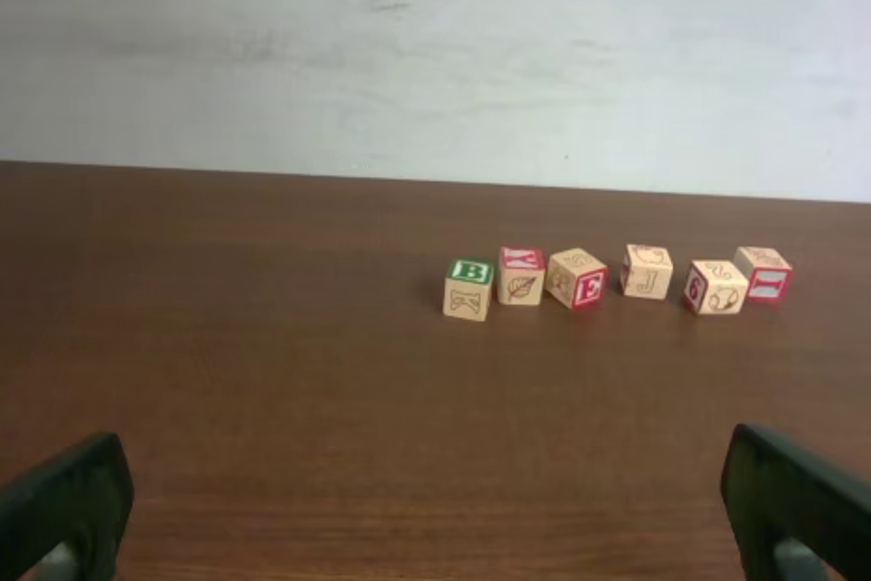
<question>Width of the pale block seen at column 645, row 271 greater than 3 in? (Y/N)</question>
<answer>N.</answer>
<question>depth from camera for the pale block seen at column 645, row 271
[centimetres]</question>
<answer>Approximately 45 cm.</answer>
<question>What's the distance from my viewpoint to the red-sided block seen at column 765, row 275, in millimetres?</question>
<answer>Approximately 449 mm.</answer>
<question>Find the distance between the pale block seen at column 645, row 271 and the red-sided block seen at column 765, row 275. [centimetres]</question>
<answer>Approximately 9 cm.</answer>
